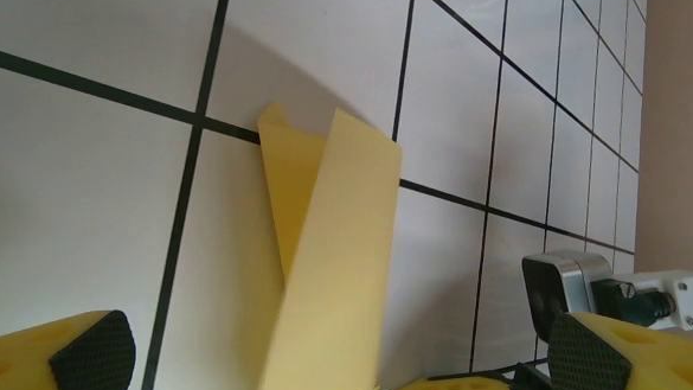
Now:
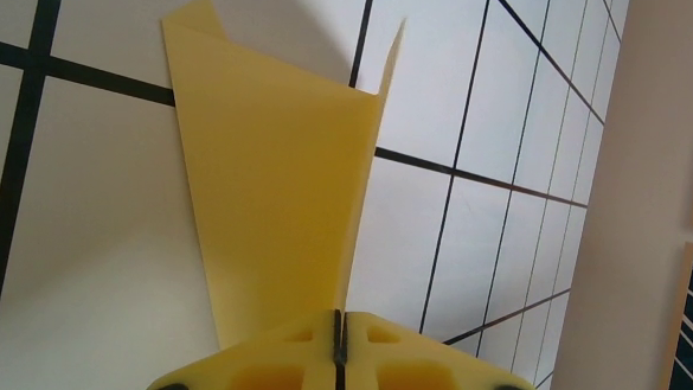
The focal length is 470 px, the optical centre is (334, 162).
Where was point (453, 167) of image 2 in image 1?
[485, 205]
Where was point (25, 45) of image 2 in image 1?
[193, 110]
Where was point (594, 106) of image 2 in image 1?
[623, 155]
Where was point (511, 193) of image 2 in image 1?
[546, 232]
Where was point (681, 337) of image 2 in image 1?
out of view
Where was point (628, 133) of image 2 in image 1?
[665, 180]
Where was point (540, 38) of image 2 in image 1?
[555, 95]
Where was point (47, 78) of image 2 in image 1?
[204, 130]
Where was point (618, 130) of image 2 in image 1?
[655, 178]
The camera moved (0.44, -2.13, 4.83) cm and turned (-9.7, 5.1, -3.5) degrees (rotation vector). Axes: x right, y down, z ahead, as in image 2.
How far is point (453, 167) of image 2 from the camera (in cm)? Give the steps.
Match in image 1: (485, 205)
Lens distortion: small
With the camera's turn undone = (485, 205) rotated by (9.7, -5.1, 3.5) degrees = (439, 133)
Parallax in y = 133 - 167 = -34 px
Pixels from centre = 133 - 162 = -29 px
Depth = (focal length * move down - pixels from centre * move ahead) / parallax = (470 * (-2.13) - (-29) * 4.83) / (-34) = (-1001.1 - (-140.07)) / (-34) = -861.03 / (-34) = 25.3 cm
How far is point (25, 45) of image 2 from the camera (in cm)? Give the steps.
Match in image 1: (193, 110)
Lens distortion: small
With the camera's turn undone = (193, 110) rotated by (9.7, -5.1, 3.5) degrees = (146, 13)
Parallax in x = 146 - 25 = 121 px
Pixels from centre = 146 - 334 = -188 px
Depth = (focal length * move right - pixels from centre * move ahead) / parallax = (470 * 0.44 - (-188) * 4.83) / 121 = (206.8 - (-908.04)) / 121 = 1114.84 / 121 = 9.2 cm
